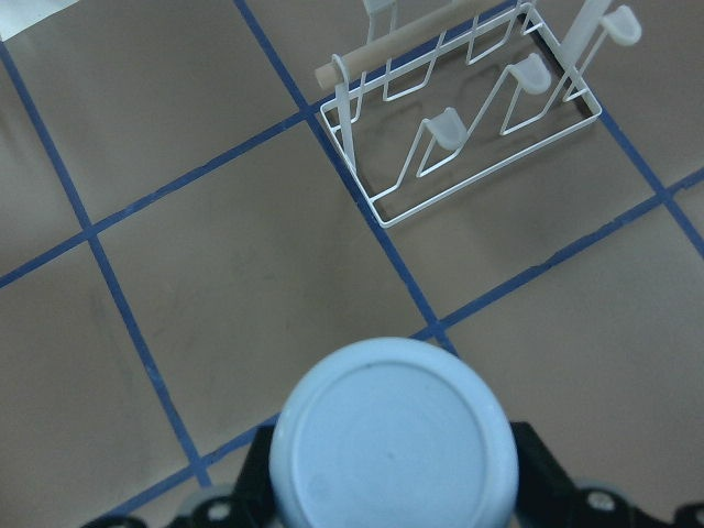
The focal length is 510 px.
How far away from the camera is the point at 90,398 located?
457 millimetres

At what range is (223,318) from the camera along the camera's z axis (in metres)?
0.464

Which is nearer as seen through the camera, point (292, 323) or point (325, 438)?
point (325, 438)

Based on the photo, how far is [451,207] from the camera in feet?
1.538

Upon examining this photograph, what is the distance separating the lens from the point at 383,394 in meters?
0.134

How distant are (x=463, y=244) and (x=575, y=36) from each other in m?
0.206

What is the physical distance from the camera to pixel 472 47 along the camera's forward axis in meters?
0.497

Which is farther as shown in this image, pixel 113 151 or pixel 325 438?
pixel 113 151

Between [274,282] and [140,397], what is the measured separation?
0.156 metres

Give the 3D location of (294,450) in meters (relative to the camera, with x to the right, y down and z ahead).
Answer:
(-0.015, 0.047, 0.129)

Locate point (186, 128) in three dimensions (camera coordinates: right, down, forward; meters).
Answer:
(-0.164, -0.133, 0.501)

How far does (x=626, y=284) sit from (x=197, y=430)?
15.60 inches

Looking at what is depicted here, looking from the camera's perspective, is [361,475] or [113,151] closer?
[361,475]

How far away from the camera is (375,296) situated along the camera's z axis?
0.459 meters

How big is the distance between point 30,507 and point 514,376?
0.436m

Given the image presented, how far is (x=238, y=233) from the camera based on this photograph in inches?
18.79

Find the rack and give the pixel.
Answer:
[461,132]

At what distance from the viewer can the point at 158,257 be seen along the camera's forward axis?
47.8cm
